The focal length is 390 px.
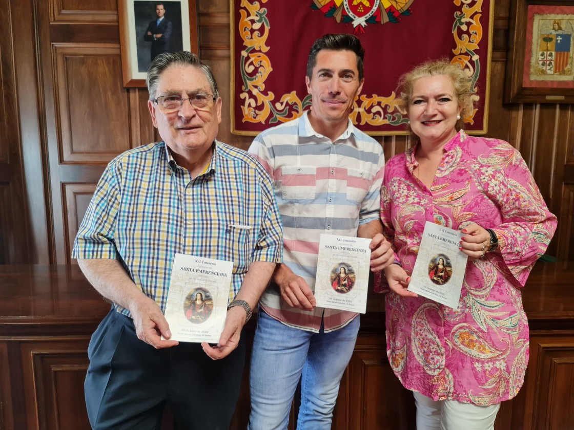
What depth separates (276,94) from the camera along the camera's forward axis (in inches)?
101

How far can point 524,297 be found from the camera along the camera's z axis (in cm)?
175

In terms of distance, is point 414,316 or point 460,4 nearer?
point 414,316

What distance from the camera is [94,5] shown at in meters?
2.55

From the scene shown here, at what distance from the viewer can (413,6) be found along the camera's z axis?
8.14ft

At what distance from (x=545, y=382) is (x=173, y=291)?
1586 millimetres

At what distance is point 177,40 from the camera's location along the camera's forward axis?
2.53m

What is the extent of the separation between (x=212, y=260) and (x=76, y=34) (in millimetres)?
2375

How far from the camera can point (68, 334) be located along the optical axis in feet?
4.88

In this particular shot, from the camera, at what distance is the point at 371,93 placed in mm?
2594

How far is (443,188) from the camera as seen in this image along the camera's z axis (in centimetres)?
122

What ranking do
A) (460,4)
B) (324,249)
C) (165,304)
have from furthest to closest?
1. (460,4)
2. (324,249)
3. (165,304)

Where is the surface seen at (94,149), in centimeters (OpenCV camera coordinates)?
(-133, -45, 272)

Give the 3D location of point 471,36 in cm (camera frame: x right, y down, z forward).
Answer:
(118, -114, 250)

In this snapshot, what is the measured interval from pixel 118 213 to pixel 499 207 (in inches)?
44.3

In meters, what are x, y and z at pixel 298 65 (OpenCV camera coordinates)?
(0.07, -0.96, 2.53)

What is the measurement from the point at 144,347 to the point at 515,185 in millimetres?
1165

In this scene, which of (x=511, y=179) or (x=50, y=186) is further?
(x=50, y=186)

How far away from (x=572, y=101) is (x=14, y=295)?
11.2 ft

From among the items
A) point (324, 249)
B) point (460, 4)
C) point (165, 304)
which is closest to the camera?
point (165, 304)

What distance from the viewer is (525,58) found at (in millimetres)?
2578

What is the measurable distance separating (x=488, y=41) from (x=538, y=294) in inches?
64.7

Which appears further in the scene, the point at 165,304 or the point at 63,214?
the point at 63,214
